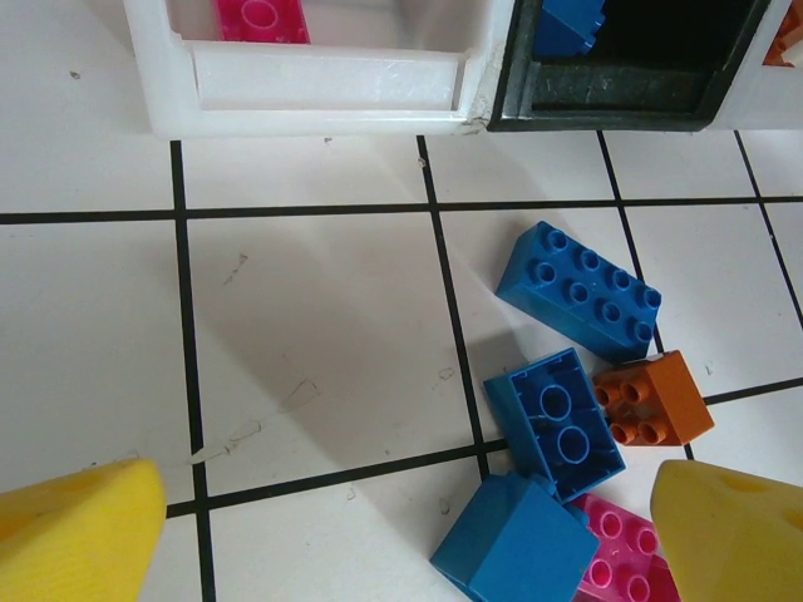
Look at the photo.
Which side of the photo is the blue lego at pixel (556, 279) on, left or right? right
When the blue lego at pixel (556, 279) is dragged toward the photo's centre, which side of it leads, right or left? left
